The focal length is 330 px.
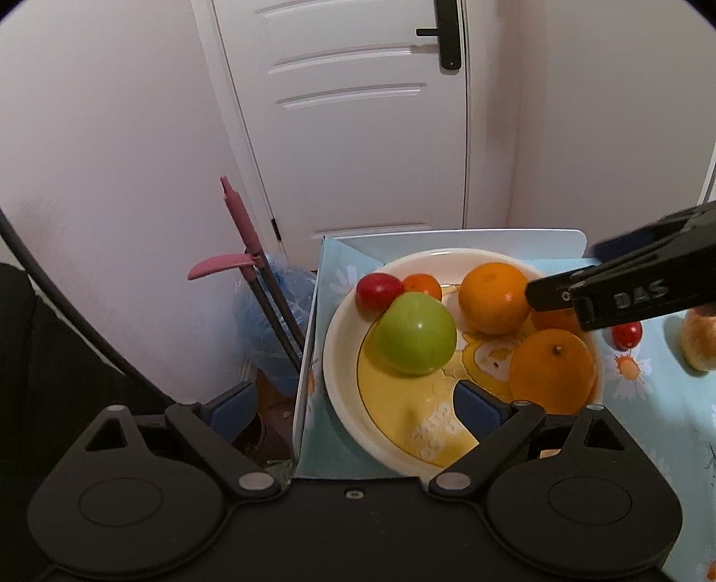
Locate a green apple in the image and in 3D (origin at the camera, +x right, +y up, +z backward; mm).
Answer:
(414, 333), at (38, -15, -210)

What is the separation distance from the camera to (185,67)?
2.296 ft

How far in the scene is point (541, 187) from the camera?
89.4 cm

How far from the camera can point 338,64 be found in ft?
2.797

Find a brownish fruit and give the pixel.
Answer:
(697, 340)

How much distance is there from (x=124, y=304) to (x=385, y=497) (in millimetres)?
710

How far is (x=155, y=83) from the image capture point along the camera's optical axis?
0.591 metres

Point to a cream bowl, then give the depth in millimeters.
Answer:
(339,357), 233 millimeters

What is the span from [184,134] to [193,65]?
258 millimetres

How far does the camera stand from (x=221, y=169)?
0.995m

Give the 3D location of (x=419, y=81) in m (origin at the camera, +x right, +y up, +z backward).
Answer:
(0.206, 0.736, -0.880)

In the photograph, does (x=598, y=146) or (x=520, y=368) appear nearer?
(x=520, y=368)

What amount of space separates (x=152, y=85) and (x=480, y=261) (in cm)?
86.7

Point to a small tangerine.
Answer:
(422, 286)

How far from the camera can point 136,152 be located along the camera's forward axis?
579mm

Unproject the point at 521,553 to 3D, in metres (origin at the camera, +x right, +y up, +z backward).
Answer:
(0.027, -0.040, -0.038)

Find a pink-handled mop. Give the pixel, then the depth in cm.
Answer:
(245, 224), 40.7 cm

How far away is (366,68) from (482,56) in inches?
15.06

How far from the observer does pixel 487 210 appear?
1237 millimetres

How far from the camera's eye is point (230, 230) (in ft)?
3.549

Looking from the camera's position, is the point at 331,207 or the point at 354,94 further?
the point at 331,207

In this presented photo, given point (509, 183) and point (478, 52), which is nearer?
point (478, 52)

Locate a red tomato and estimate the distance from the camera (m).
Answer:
(377, 290), 0.245 m
